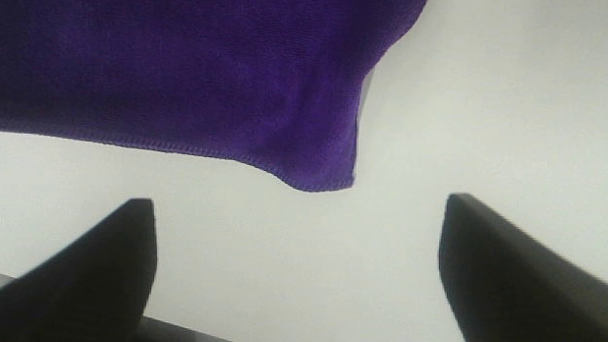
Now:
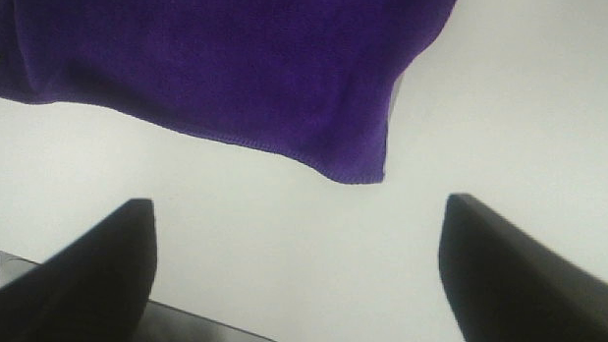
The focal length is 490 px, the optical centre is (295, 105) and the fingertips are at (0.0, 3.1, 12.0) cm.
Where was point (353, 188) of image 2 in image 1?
[319, 195]
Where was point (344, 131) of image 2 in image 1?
[306, 134]
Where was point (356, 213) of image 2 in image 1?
[324, 221]
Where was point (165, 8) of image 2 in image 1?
out of view
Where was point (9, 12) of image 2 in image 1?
out of view
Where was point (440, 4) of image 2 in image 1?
out of view
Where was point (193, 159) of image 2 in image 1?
[130, 171]
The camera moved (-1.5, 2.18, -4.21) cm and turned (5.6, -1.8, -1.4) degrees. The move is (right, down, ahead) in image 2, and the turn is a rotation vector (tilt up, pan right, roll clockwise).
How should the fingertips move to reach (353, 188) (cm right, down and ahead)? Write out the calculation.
Match in image 1: (319, 195)
Lens distortion: small
With the camera's turn undone = (319, 195) rotated by (-5.6, 1.8, 1.4) degrees = (332, 247)
Shift in y = 247 - 188 = 59 px
Pixels from centre = 247 - 105 = 142 px
Depth = (focal length * move down - pixels from centre * move ahead) / shift = (490 * 2.18 - 142 * (-4.21)) / 59 = (1068.2 - (-597.82)) / 59 = 1666.02 / 59 = 28.2 cm
Right of the camera = (x - centre x) * depth / focal length = (353 - 295) * 28.2 / 490 = 3.3 cm
Down from the camera = (y - centre y) * depth / focal length = (188 - 105) * 28.2 / 490 = 4.8 cm
Offset = (right, down, depth) - fingertips = (3.3, 4.8, 28.2) - (0.0, 3.1, 12.0) = (3.3, 1.7, 16.2) cm
Between the fingers? no
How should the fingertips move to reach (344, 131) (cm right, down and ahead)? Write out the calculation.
Match in image 1: (306, 134)
Lens distortion: small
With the camera's turn undone = (306, 134) rotated by (-5.6, 1.8, 1.4) degrees = (320, 183)
Shift in y = 183 - 131 = 52 px
Pixels from centre = 183 - 105 = 78 px
Depth = (focal length * move down - pixels from centre * move ahead) / shift = (490 * 2.18 - 78 * (-4.21)) / 52 = (1068.2 - (-328.38)) / 52 = 1396.58 / 52 = 26.9 cm
Right of the camera = (x - centre x) * depth / focal length = (344 - 295) * 26.9 / 490 = 2.7 cm
Down from the camera = (y - centre y) * depth / focal length = (131 - 105) * 26.9 / 490 = 1.4 cm
Offset = (right, down, depth) - fingertips = (2.7, 1.4, 26.9) - (0.0, 3.1, 12.0) = (2.7, -1.7, 14.9) cm
Between the fingers? no
